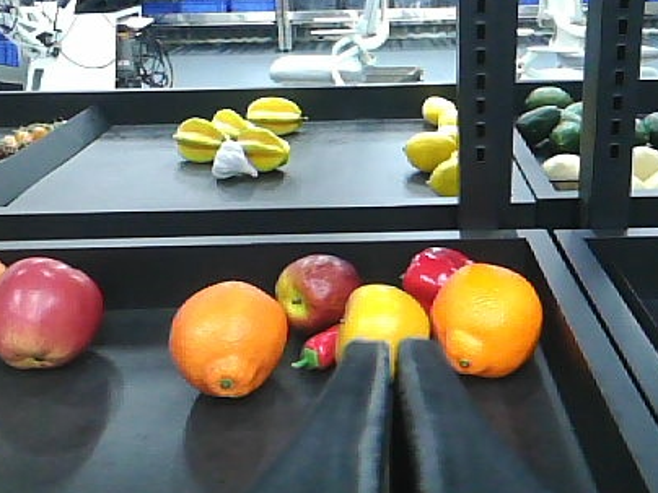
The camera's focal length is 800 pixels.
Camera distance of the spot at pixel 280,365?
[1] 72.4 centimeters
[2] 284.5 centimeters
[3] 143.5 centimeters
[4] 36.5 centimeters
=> [1] 72.4 centimeters
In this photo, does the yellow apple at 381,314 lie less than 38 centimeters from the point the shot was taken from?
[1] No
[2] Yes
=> [1] No
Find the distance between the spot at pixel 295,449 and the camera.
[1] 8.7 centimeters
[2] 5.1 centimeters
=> [1] 8.7 centimeters
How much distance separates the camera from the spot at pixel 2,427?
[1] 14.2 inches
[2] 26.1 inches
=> [2] 26.1 inches
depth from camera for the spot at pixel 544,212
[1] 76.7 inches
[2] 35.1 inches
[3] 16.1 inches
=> [2] 35.1 inches
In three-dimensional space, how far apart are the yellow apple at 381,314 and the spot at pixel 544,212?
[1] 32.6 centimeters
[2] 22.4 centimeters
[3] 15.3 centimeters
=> [1] 32.6 centimeters
